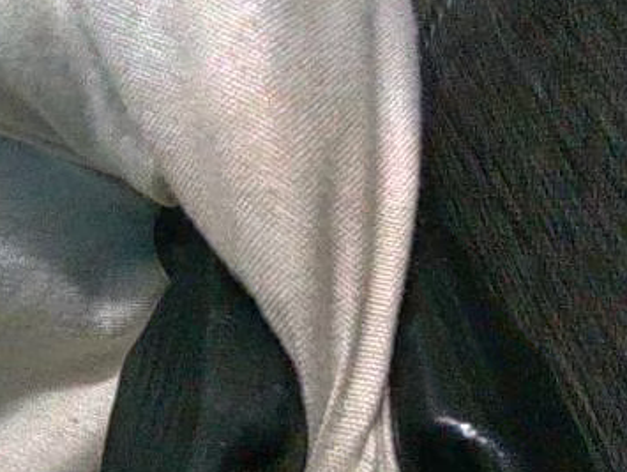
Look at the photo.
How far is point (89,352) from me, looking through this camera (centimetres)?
Around 9.7cm.
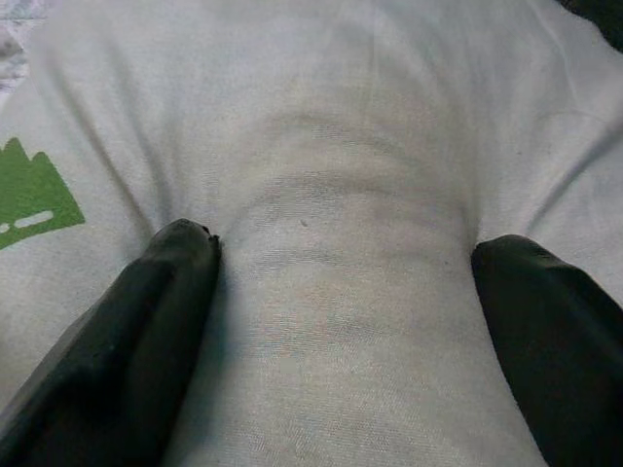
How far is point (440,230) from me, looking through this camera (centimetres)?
Around 9.3cm.
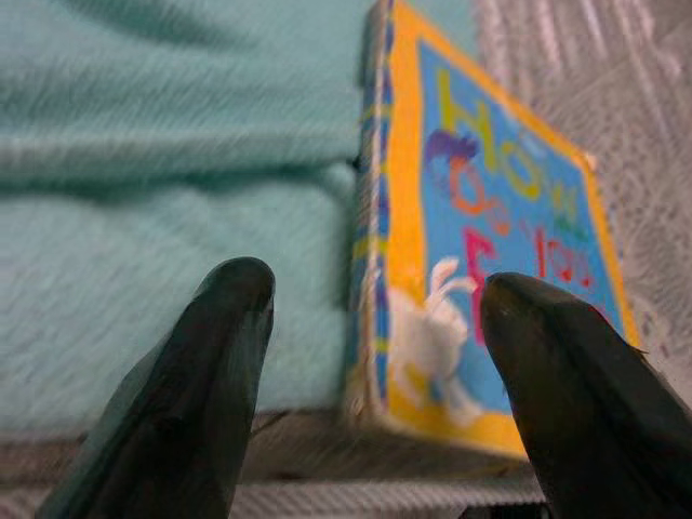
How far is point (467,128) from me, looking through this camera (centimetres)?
Around 17.4cm.
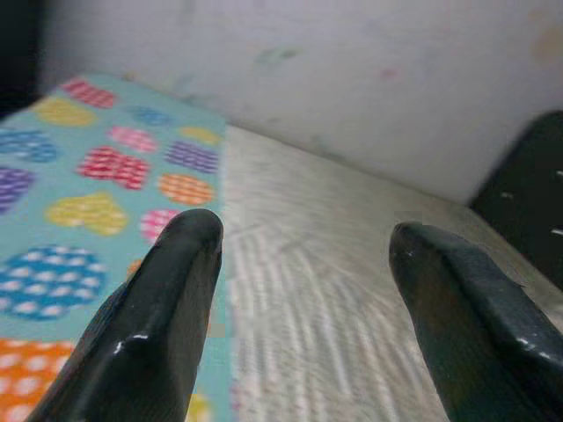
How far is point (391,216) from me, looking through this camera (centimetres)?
Around 121.8cm.
